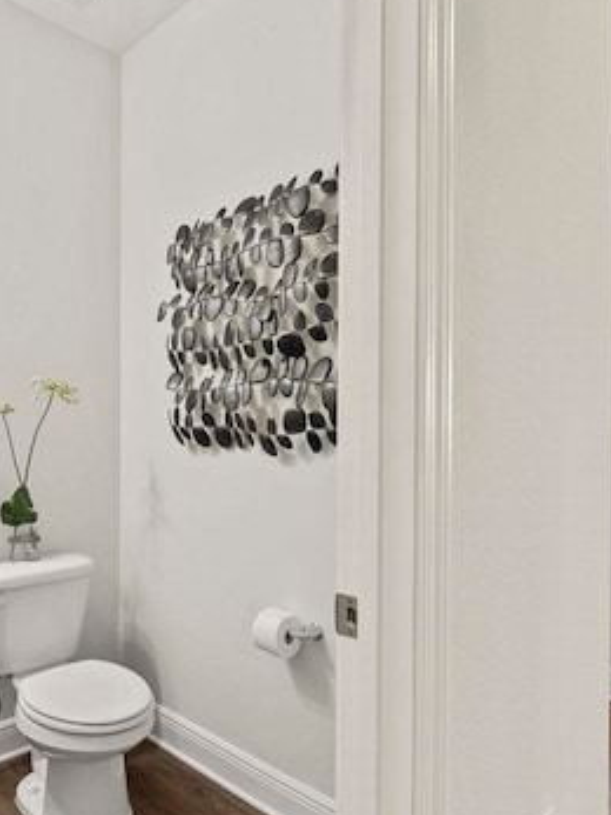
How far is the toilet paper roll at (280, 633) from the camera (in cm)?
188.0
